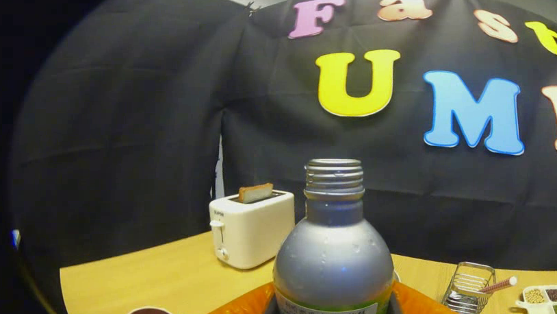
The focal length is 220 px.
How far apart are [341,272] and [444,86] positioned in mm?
693

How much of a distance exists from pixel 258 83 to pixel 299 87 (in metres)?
0.222

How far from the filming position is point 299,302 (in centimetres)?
8.0

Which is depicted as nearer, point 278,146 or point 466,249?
point 466,249

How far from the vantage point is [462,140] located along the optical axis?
471 millimetres

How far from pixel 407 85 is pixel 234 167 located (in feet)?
2.623

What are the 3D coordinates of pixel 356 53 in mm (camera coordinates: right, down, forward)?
(251, -449, 710)

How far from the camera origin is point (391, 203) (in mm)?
592

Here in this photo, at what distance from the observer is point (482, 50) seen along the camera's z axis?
1.331 ft

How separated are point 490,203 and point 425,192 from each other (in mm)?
207

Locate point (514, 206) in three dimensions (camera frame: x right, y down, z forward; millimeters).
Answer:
(632, 121, 340)

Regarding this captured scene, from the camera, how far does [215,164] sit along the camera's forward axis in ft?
3.414

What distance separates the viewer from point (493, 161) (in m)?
0.402

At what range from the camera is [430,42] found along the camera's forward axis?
1.738ft

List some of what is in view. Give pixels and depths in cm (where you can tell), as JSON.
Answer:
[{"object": "wooden table", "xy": [166, 277], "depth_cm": 36.9}, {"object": "wire basket", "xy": [467, 288]}, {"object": "uncapped silver bottle", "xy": [334, 267], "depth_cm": 7.8}, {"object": "white toaster", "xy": [250, 229], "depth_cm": 44.2}]

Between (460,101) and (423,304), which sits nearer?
(423,304)

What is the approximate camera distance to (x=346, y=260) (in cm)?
7.9

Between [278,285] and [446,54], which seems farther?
[446,54]
